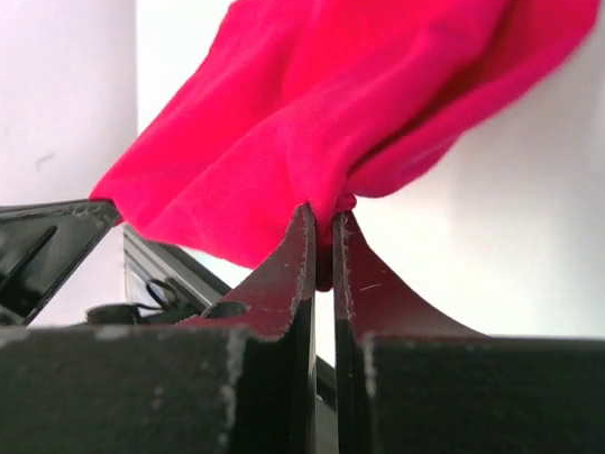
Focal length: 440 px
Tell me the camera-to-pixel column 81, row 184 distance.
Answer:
725 millimeters.
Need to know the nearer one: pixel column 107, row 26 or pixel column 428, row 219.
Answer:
Pixel column 428, row 219.
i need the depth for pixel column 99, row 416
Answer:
36 millimeters.
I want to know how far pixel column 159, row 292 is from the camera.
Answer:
635 millimeters.
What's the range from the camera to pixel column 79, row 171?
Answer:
719 millimeters.
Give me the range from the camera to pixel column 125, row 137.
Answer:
747 millimeters.
